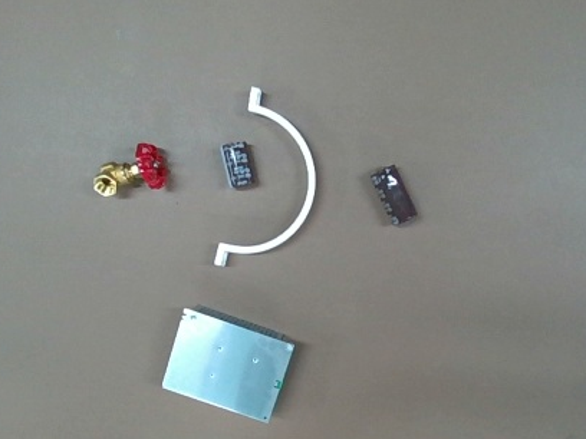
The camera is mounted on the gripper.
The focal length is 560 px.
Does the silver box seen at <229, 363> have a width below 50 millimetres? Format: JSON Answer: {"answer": false}
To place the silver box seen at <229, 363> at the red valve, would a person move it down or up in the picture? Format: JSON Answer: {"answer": "up"}
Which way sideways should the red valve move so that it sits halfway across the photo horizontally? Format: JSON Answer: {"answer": "right"}
